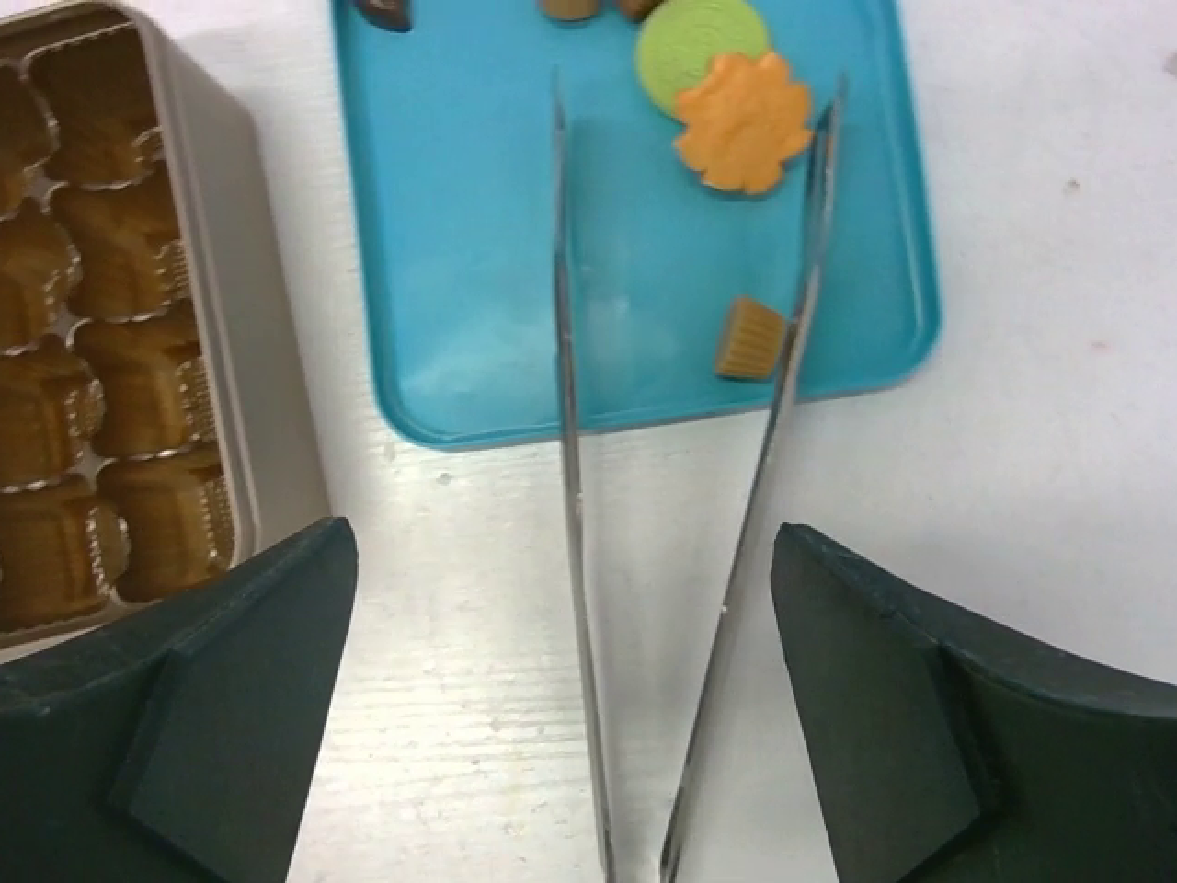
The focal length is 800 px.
### Tell me the width of the orange leaf cookie in the real world.
A: 39 mm
B: 64 mm
C: 105 mm
A: 39 mm

